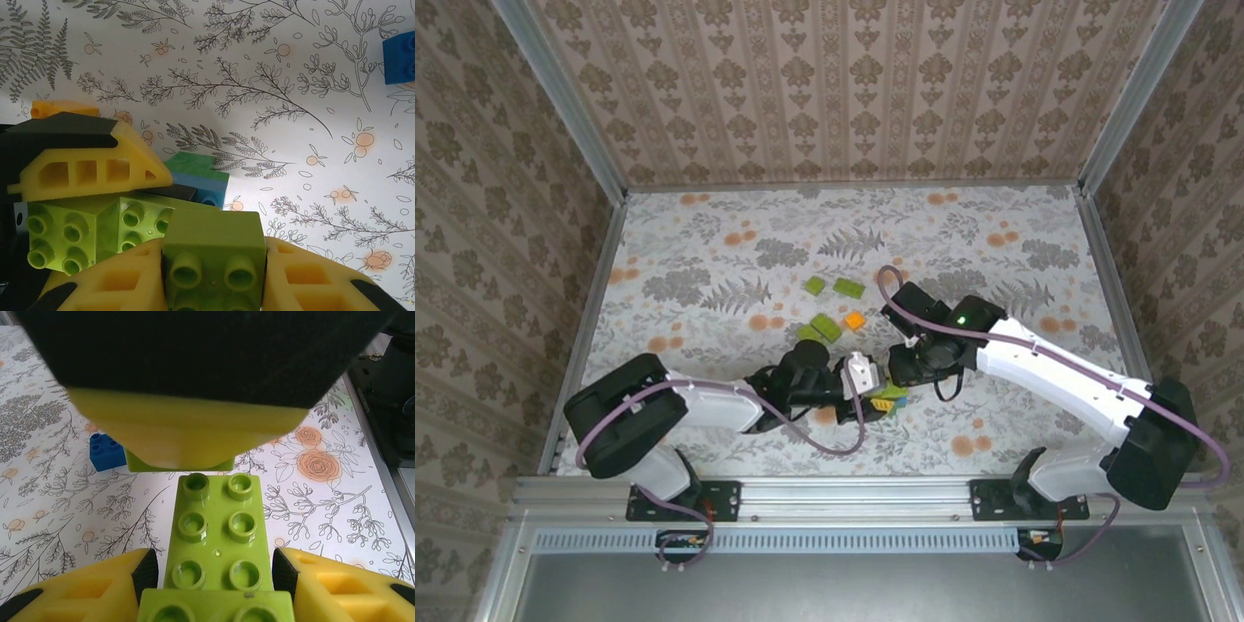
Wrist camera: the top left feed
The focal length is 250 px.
What's the depth of the small green brick at (215, 255) in this frame?

approximately 78 millimeters

Of the surface at (193, 295) and the surface at (247, 133), which sits deeper in the scene?

the surface at (247, 133)

What distance is the surface at (202, 165) from the camera at?

approximately 193 millimeters

From the viewpoint of this shot, is the surface at (395, 260) under 100 millimeters away? Reply YES or NO.

NO

How far away from the viewer does the surface at (351, 190) sit?

approximately 206 millimeters

i need the depth for the surface at (334, 245)

approximately 219 millimeters

